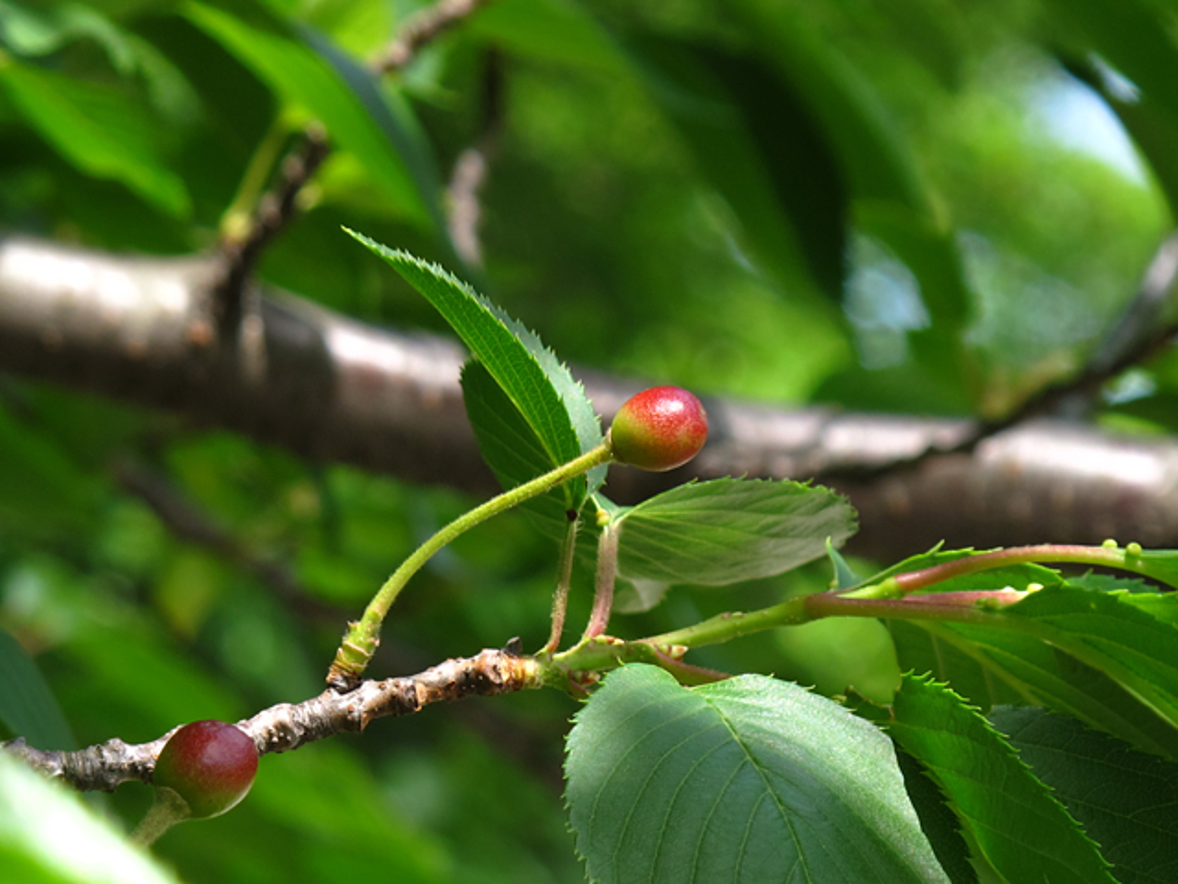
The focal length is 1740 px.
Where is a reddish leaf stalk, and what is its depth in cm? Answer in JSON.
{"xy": [1015, 560], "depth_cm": 15.2}
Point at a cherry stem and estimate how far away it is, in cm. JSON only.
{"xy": [427, 549], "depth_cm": 15.3}
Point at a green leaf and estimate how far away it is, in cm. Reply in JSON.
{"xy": [514, 367], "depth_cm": 15.2}
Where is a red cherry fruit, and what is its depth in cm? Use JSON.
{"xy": [208, 767], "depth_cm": 14.1}
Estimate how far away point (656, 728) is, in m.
0.145
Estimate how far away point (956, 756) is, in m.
0.149
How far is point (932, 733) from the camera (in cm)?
15.1
